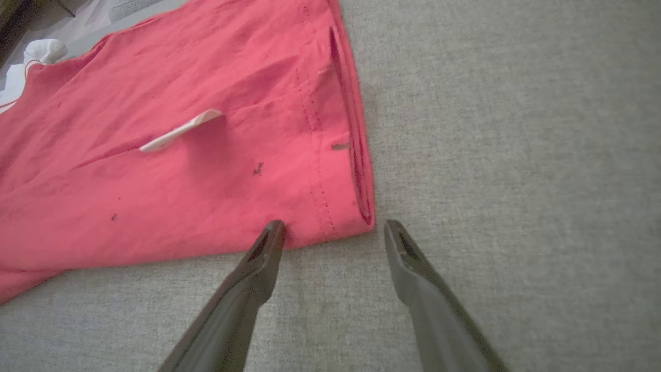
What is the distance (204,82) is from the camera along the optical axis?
15.1cm

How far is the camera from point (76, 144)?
16.8 centimetres

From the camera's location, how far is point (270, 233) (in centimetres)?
9.7

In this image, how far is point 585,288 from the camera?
0.082m

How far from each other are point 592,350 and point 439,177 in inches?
2.96

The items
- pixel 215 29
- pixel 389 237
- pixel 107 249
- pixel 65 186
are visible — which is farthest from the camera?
pixel 215 29

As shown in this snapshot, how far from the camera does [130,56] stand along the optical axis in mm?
194

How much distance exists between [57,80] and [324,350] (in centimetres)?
32.0

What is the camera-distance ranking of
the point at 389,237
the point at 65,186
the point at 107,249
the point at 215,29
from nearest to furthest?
the point at 389,237 < the point at 107,249 < the point at 65,186 < the point at 215,29

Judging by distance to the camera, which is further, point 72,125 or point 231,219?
point 72,125

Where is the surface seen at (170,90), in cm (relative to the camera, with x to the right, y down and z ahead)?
(-10.1, -7.3, 15.8)

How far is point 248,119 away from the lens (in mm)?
121

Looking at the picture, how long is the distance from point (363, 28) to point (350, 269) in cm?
13.4

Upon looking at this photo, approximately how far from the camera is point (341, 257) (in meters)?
0.103

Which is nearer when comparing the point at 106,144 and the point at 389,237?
the point at 389,237

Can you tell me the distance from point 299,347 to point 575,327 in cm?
9.5

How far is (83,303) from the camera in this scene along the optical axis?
0.426ft

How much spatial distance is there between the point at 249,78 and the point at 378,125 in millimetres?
72

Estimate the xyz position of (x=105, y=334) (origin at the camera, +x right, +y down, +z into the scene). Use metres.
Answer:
(-0.111, 0.063, 0.121)

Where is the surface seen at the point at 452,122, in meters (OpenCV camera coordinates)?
(0.053, -0.037, 0.110)

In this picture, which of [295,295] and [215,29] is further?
[215,29]

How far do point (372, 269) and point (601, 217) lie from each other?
0.084 m

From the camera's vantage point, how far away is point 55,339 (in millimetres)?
129
